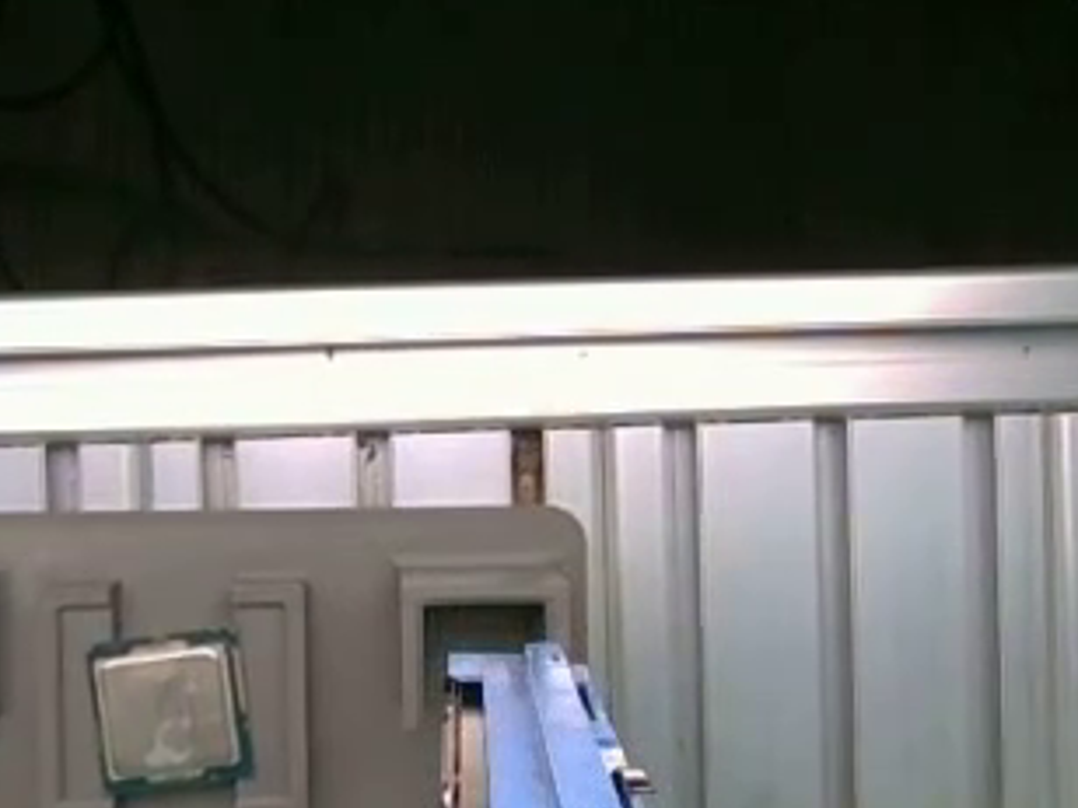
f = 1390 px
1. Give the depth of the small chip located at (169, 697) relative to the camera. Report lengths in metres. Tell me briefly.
The range from the camera to the small chip located at (169, 697) is 0.337 metres.
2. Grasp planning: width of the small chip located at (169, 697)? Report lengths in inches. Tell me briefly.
The width across the small chip located at (169, 697) works out to 1.4 inches.
